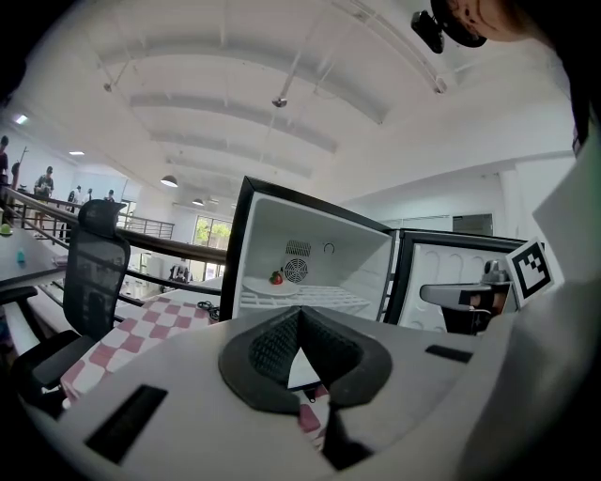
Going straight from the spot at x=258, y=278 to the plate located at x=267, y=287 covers 7 centimeters.
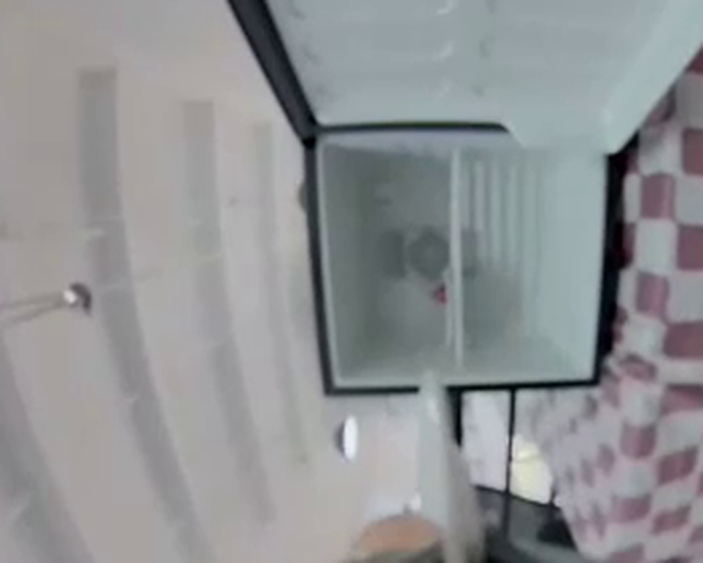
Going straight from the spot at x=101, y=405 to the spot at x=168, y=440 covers 97 centimeters.
